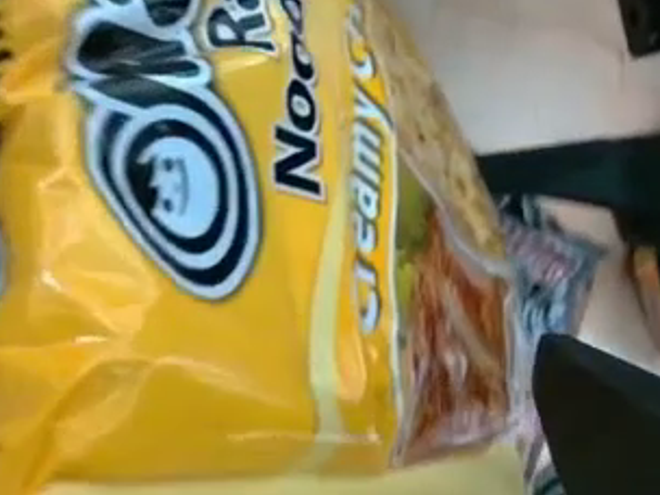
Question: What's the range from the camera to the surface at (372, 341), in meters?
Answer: 0.092

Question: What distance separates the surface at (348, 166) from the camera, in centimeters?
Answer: 9.7

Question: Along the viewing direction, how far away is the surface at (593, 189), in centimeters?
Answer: 15.8

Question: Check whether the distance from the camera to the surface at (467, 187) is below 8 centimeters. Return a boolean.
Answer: false

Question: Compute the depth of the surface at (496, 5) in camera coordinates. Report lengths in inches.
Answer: 9.4

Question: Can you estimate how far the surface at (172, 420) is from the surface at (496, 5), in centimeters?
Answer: 20.9

